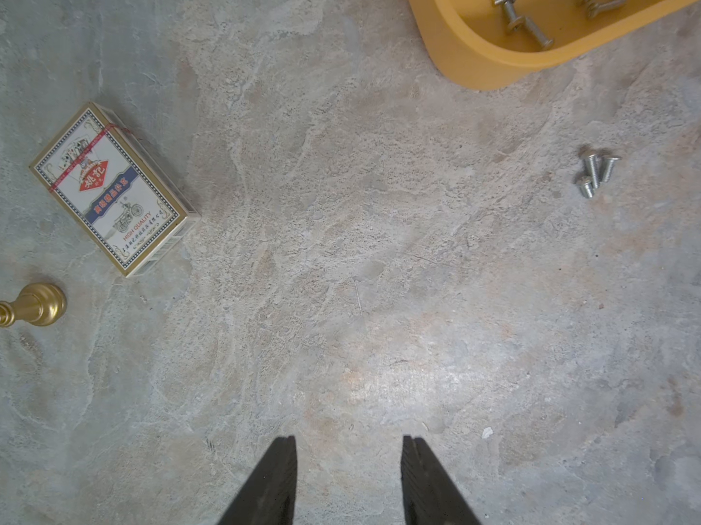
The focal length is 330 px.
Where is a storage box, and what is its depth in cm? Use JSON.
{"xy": [94, 167], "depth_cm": 20.0}
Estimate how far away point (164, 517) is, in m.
0.25
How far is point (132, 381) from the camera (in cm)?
23.6
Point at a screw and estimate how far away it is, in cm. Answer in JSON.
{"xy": [597, 7], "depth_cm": 19.2}
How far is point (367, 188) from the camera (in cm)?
21.6
